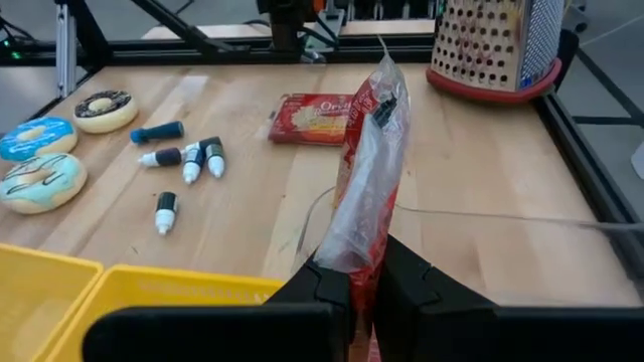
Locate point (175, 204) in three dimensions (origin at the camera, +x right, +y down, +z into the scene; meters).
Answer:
(-0.153, 0.022, 0.336)

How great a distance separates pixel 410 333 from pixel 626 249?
30.9 centimetres

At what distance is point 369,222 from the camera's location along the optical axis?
0.077 m

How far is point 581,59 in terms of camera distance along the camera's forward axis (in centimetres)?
208.0

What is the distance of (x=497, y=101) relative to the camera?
424mm

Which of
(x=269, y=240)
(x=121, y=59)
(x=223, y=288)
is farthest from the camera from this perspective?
(x=121, y=59)

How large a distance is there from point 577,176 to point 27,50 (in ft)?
3.146

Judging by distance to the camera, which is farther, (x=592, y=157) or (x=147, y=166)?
(x=147, y=166)

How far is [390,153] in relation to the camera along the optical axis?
8.5 cm

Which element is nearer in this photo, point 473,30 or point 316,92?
point 473,30

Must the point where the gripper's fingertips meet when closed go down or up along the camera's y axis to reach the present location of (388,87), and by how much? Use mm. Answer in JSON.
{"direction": "up", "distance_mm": 46}

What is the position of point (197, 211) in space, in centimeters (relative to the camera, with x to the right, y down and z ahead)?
(-13.2, 2.9, 34.0)

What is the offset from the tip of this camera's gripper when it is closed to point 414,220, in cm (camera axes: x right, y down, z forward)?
(7.6, 1.7, 20.2)

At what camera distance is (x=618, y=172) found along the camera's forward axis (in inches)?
54.26

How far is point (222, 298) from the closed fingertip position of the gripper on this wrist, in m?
0.160

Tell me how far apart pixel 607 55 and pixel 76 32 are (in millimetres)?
2787

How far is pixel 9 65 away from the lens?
0.645 metres

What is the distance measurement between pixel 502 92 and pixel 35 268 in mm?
499

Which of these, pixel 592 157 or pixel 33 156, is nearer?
pixel 592 157

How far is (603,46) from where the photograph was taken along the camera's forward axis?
2.174m

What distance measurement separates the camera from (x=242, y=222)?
1.069ft

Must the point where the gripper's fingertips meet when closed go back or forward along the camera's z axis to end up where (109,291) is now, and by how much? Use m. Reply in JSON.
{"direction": "forward", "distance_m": 0.119}

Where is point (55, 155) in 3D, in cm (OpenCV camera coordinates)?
(-31.5, -3.4, 37.9)

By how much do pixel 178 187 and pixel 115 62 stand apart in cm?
40.6

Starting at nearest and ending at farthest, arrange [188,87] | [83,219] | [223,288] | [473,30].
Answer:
[223,288]
[83,219]
[473,30]
[188,87]

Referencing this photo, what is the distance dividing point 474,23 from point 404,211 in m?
0.237

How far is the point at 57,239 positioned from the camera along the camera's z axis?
328mm
